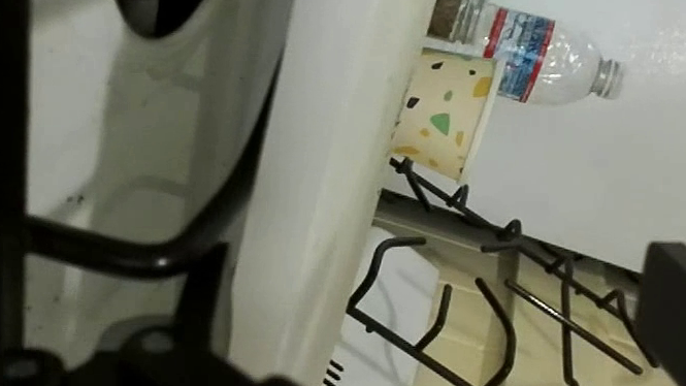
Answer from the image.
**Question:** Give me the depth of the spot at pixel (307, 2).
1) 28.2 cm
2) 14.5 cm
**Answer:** 2

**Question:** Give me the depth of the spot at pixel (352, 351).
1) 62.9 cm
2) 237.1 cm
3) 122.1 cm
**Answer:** 1

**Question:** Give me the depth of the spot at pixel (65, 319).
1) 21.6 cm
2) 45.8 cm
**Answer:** 1

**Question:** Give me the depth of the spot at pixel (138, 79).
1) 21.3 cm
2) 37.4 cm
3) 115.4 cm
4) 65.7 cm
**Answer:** 1

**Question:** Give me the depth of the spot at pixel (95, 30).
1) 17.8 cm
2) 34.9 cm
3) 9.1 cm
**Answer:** 1

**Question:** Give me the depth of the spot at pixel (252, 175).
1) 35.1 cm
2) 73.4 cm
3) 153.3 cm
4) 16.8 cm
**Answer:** 4

